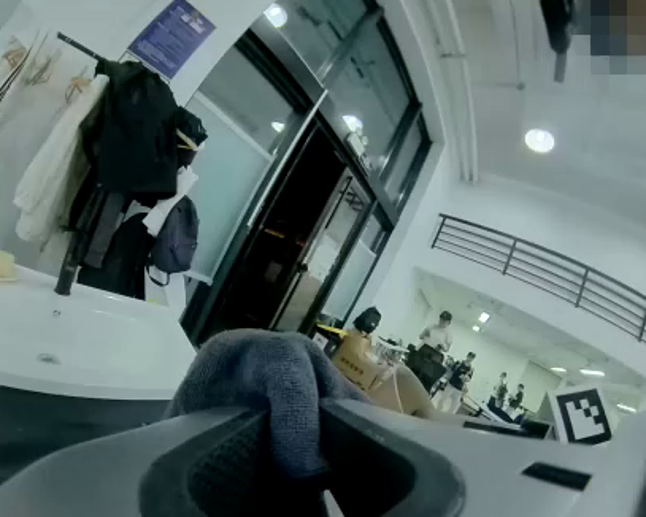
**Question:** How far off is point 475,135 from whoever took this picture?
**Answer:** 3.82m.

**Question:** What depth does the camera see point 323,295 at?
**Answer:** 3.17m.

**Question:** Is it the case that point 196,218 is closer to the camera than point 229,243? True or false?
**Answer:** True.

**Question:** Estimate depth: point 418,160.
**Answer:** 4.12m.

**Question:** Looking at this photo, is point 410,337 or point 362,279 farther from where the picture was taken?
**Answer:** Point 410,337.

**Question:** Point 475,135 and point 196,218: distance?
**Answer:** 4.78m.

